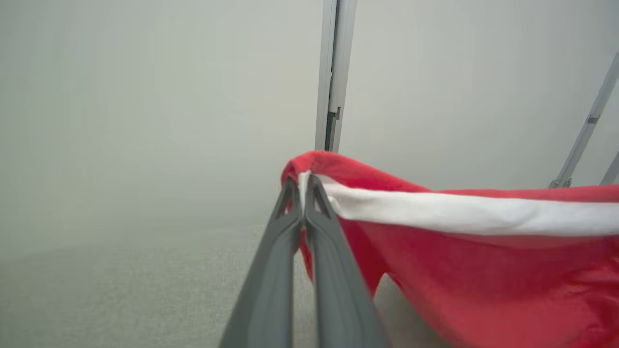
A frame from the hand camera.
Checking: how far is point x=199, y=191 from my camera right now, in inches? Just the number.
23.9

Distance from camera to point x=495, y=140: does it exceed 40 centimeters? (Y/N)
Y

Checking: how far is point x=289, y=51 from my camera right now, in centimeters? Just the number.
52.8

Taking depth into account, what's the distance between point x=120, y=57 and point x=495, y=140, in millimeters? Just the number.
1070

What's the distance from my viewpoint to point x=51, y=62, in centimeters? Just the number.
42.6

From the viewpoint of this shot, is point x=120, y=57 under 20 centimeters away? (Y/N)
N

